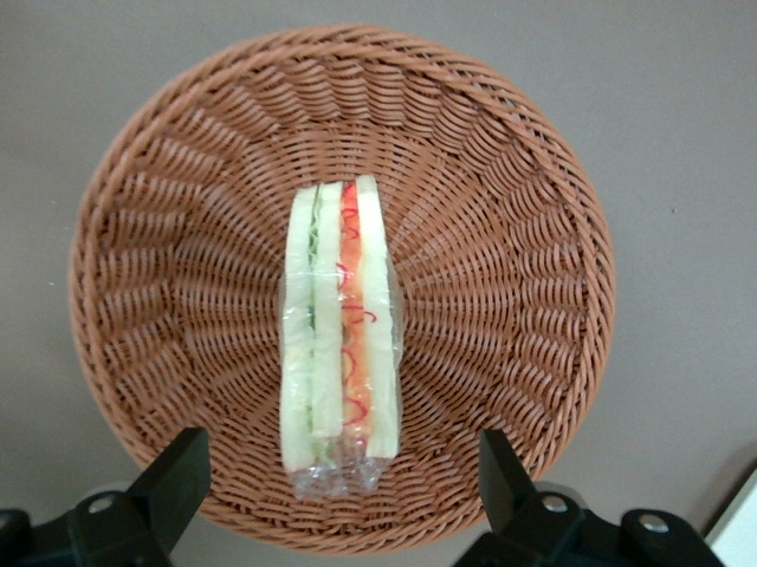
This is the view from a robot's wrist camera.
The alignment correction needed for the sandwich located at (x=337, y=341) in the gripper's frame is 0.7cm left and 2.3cm up.
The left-right offset of the basket located at (x=510, y=236) with respect to the end effector is 9.2cm right.
For the fingertips to be even with the sandwich located at (x=337, y=341), the arm must advance 4.0cm.
Ignoring sideways offset, the basket located at (x=510, y=236) is ahead of the fingertips along the approach axis by 12.9cm.
In image space, the end effector points at the basket located at (x=510, y=236) after moving up.
